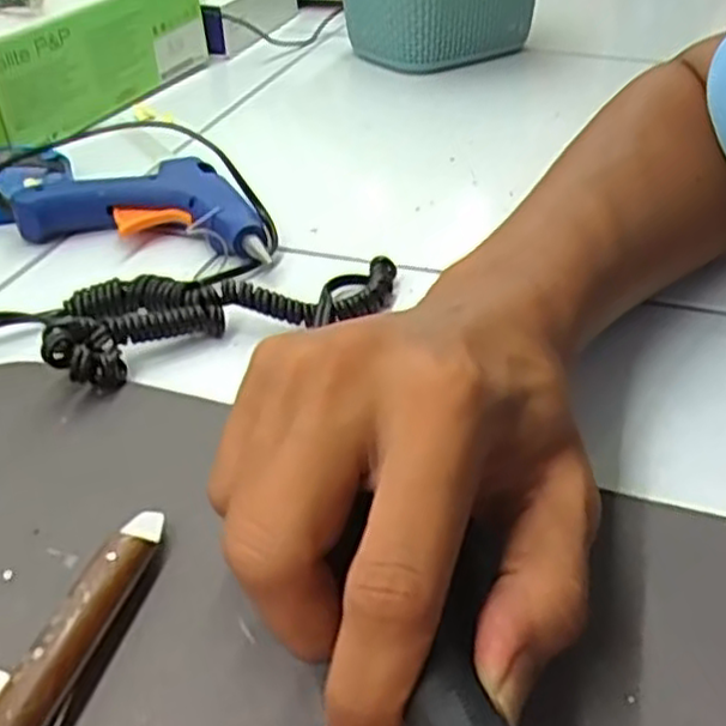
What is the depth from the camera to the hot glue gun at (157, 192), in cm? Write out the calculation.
Opposite edges: (9, 198), (263, 220)
True size parallel to the image plane ~ 13.6 cm
Size in pixels = sqrt((263 - 9)**2 + (220 - 198)**2) = 255 px
Focal length ~ 830 px
Distance from the camera = focal length * true size / size in pixels = 830 * 13.6 / 255 = 44.3 cm
